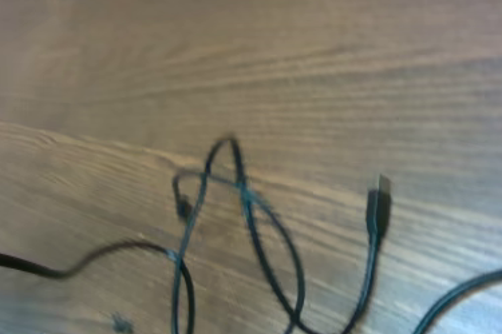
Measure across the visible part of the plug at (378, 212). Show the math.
Actual size ~ 4.3 cm
Edges: (375, 235), (383, 175)
Apparent size = sqrt((383 - 375)**2 + (235 - 175)**2) = 61 px
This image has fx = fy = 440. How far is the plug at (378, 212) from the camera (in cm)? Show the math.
Depth = focal length * actual size / apparent size = 440 * 4.3 / 61 = 31.0 cm
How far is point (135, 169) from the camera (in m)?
0.44
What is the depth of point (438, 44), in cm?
31.5
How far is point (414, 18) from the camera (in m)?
0.33
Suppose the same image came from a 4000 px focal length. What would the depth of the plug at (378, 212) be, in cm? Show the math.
Depth = focal length * actual size / apparent size = 4000 * 4.3 / 61 = 282.0 cm
